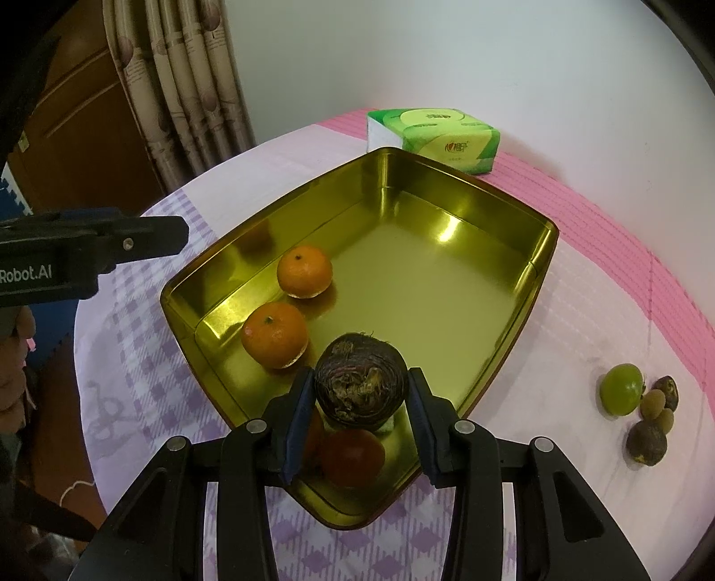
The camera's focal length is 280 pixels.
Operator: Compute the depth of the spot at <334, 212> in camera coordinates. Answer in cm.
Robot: The depth is 23.7 centimetres.
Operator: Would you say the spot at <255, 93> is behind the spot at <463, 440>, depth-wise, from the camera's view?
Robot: yes
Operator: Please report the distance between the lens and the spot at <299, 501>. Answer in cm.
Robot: Roughly 8.0 centimetres from the viewpoint.
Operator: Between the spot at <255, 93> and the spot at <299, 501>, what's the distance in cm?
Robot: About 107.6 centimetres, straight-line.
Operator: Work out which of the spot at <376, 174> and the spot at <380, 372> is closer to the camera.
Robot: It looks like the spot at <380, 372> is nearer.
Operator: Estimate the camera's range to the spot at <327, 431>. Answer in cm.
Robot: I'd say 12.8 centimetres.
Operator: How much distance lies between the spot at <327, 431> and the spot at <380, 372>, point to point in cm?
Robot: Around 5.0 centimetres.
